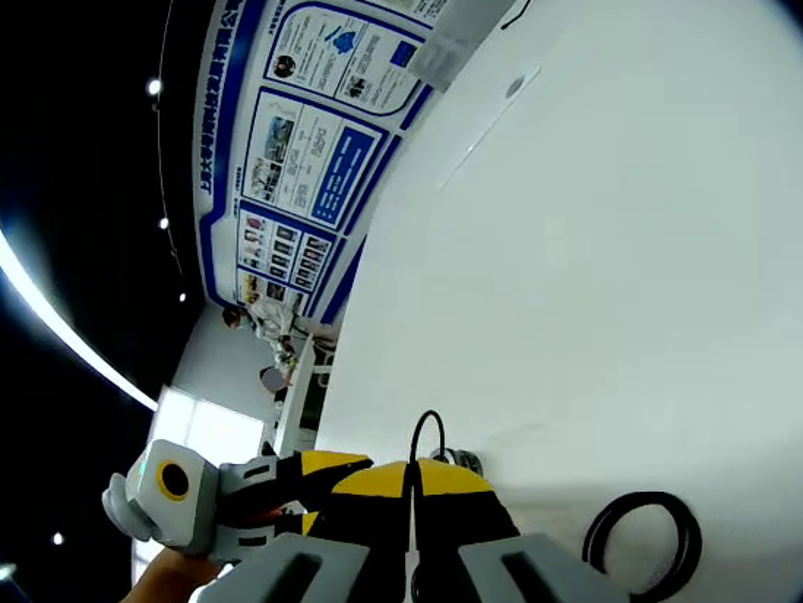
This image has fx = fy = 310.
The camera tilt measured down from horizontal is 16°.
